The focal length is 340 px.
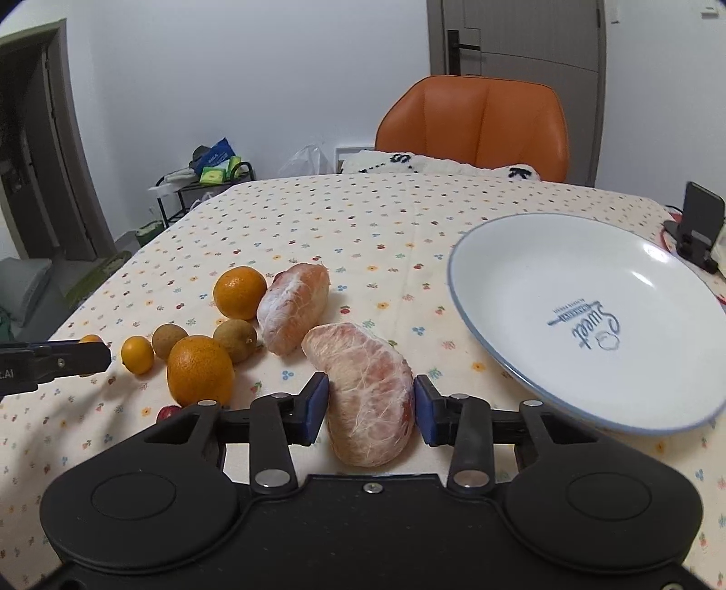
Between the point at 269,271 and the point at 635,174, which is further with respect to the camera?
the point at 635,174

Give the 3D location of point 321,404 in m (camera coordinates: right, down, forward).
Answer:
(-0.019, 0.039, 0.120)

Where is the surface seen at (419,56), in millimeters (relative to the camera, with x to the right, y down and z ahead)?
(216, -1154, 1303)

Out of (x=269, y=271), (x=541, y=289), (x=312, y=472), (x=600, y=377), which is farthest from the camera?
(x=269, y=271)

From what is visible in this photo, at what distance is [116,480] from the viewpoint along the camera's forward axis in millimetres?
44

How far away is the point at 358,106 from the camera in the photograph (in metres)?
1.513

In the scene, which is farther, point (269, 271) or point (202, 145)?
point (202, 145)

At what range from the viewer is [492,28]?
3.699 feet

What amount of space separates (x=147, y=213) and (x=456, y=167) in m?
2.403

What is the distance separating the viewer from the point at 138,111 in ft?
5.308

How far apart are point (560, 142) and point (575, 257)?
471 millimetres

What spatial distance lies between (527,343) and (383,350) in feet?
0.320

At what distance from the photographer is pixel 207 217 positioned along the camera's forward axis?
1.350ft

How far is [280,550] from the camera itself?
3.8 centimetres

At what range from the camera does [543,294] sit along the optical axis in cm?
22.2

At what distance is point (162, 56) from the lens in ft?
4.512

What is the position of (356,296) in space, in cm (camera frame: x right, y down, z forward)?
(-1.3, -0.2, 24.6)

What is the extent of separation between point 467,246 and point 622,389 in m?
0.136

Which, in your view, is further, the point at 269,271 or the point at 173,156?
the point at 173,156

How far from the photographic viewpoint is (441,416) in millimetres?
99

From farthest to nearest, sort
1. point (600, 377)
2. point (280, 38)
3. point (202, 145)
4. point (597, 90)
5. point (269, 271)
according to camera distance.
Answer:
point (202, 145)
point (280, 38)
point (597, 90)
point (269, 271)
point (600, 377)

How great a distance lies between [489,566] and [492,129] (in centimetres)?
83.4

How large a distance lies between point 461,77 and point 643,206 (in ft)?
1.903
